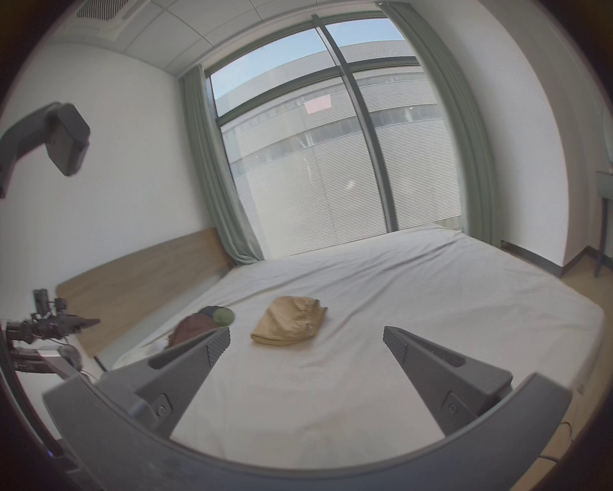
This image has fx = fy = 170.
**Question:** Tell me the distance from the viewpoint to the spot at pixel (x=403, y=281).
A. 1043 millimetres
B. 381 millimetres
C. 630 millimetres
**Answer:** C.

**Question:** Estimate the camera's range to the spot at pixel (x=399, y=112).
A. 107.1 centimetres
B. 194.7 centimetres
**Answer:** A.

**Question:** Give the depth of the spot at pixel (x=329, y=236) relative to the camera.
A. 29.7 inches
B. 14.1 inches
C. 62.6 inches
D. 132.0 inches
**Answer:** C.

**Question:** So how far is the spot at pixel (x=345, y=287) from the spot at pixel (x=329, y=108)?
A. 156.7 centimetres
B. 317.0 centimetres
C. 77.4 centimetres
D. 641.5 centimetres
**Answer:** A.

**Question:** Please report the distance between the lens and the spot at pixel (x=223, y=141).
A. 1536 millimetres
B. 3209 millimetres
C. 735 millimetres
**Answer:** A.

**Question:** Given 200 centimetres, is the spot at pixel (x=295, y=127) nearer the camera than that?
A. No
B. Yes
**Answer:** B.

